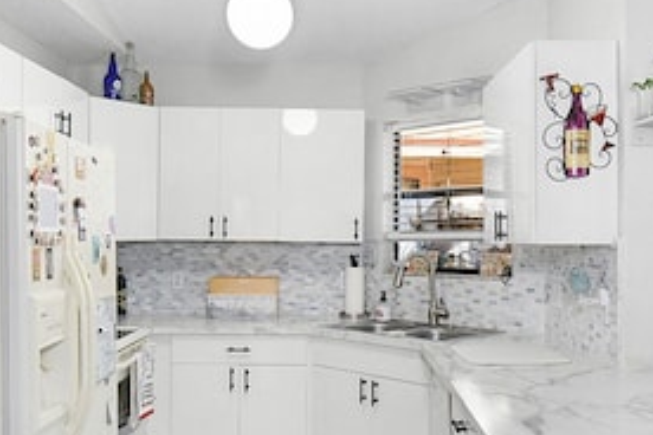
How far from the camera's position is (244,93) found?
4.79 metres

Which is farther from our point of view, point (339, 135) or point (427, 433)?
point (339, 135)

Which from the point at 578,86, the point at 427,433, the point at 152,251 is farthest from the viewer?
the point at 152,251

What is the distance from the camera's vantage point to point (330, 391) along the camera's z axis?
3.95m

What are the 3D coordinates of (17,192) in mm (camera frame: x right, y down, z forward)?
(-805, -63, 2019)

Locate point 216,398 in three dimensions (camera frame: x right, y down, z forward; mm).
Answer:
(-581, 963, 4033)

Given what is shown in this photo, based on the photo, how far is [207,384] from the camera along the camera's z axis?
4.04 meters

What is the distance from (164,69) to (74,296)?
276cm

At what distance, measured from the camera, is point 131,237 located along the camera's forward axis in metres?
4.27

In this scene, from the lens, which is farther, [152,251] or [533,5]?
[152,251]

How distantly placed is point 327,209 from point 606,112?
75.7 inches

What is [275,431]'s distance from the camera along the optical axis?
13.2 ft

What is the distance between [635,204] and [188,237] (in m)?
2.54

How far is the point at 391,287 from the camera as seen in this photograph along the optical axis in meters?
4.49

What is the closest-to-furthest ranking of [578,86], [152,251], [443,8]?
1. [578,86]
2. [443,8]
3. [152,251]

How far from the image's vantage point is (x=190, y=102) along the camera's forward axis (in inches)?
189

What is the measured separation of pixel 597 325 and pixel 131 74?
307 cm

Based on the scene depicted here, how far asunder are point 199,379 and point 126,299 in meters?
0.89

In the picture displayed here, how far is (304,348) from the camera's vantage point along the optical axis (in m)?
4.06

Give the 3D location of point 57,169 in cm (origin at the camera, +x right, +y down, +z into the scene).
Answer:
(-78, -14, 226)

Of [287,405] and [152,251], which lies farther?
[152,251]

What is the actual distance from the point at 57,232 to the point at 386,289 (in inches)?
101

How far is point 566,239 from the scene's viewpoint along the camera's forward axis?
2.77 metres
